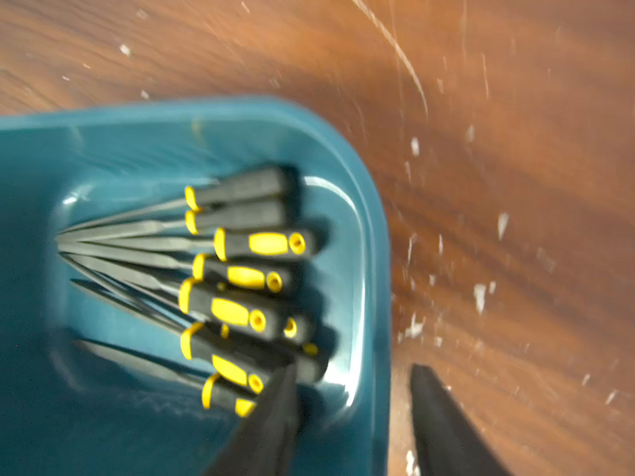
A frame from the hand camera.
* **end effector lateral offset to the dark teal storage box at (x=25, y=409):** Left: 0.19 m.
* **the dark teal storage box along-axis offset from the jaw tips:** 0.04 m.
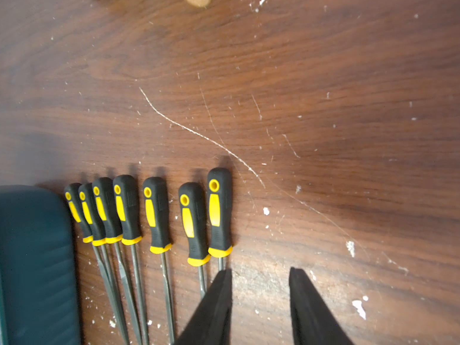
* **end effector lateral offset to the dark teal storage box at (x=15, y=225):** Left: 0.25 m.
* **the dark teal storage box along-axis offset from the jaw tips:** 0.10 m.
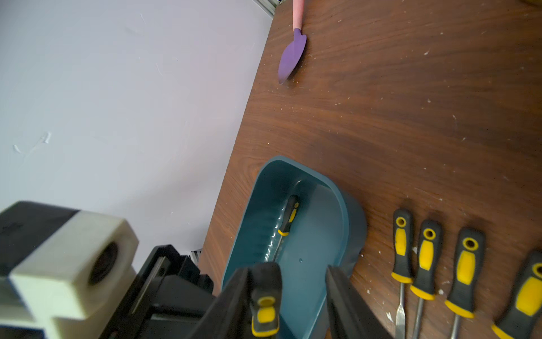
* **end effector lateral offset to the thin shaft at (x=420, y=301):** Right: 0.12 m.
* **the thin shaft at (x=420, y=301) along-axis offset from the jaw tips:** 0.04 m.
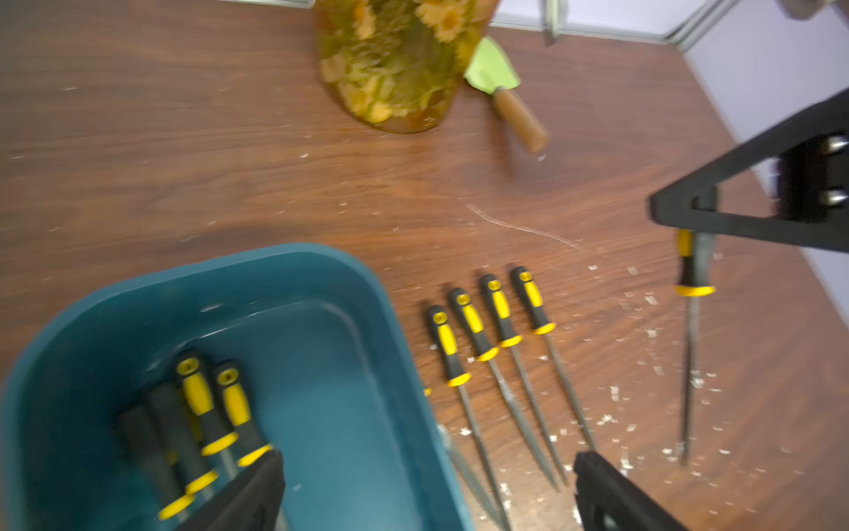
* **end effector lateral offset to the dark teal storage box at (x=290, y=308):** Left: 0.10 m.
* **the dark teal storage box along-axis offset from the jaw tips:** 0.13 m.
